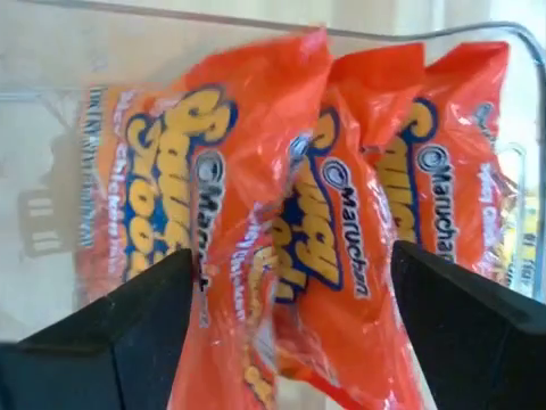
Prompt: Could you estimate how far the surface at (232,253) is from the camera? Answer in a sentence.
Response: The distance between the lens and the surface at (232,253) is 3.9 inches.

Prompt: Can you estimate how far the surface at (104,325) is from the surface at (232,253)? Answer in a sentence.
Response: A straight line from the surface at (232,253) to the surface at (104,325) would be 1.6 inches long.

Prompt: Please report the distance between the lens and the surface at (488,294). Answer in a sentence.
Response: Relative to the camera, the surface at (488,294) sits at a depth of 3.0 inches.

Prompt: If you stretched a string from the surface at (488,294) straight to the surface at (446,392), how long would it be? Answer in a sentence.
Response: The 3D distance between the surface at (488,294) and the surface at (446,392) comes to 1.0 inches.

